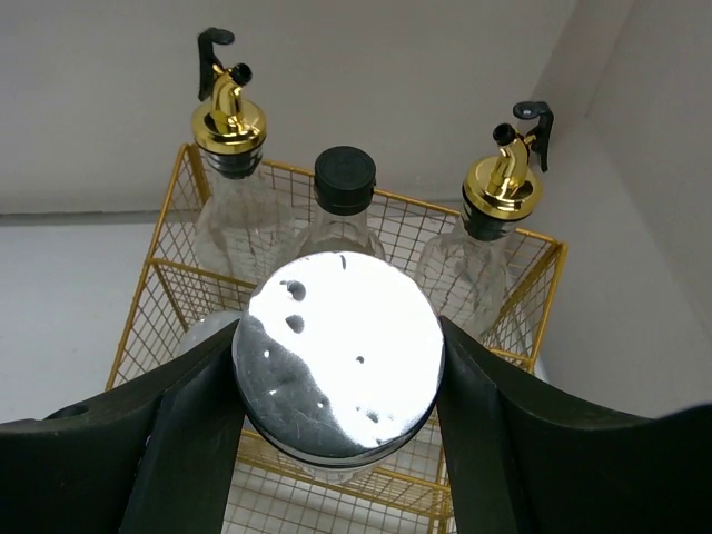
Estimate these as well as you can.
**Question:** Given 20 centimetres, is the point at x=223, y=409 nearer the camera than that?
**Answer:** yes

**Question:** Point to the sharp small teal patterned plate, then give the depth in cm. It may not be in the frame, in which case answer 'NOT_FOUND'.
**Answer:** NOT_FOUND

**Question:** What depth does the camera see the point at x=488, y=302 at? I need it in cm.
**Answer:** 26.1

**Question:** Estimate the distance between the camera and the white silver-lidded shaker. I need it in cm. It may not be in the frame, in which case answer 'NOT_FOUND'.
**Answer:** 11.4

